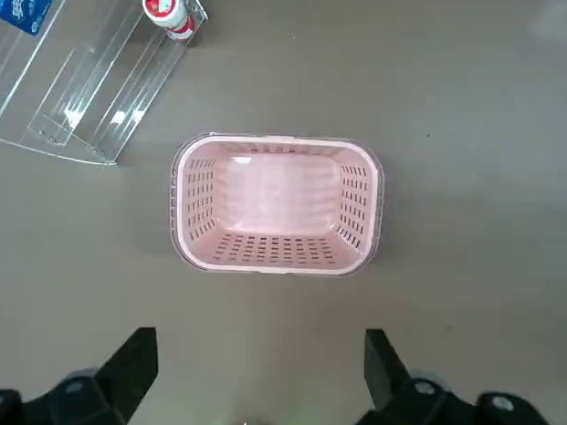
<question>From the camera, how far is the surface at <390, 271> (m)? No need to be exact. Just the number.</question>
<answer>0.71</answer>
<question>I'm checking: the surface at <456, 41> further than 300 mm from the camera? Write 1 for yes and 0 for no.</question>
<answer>1</answer>
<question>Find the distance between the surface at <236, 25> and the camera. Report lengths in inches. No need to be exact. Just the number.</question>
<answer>25</answer>
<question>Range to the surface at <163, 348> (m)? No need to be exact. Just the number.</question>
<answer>0.72</answer>
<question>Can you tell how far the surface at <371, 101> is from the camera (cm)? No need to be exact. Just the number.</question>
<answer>65</answer>
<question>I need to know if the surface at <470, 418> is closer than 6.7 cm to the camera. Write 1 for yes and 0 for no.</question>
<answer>0</answer>
